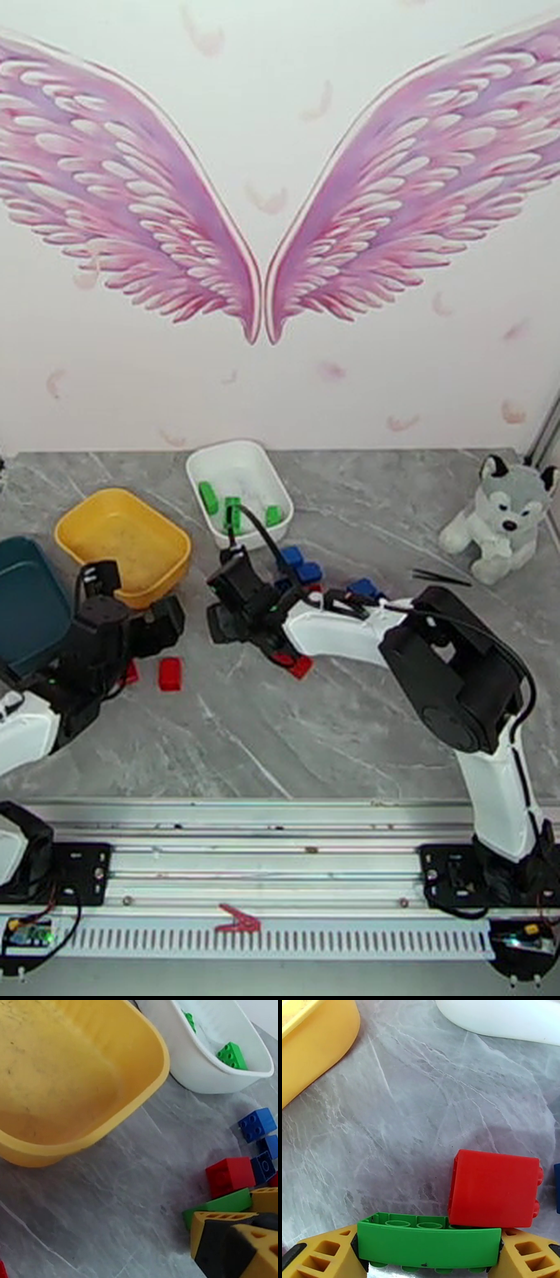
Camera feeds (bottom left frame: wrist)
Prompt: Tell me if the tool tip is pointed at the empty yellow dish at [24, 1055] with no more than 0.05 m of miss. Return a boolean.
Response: False

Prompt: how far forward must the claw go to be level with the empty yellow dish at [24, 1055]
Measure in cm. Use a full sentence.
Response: Measured along the approach axis, the fingertips are short of the empty yellow dish at [24, 1055] by 16.8 cm.

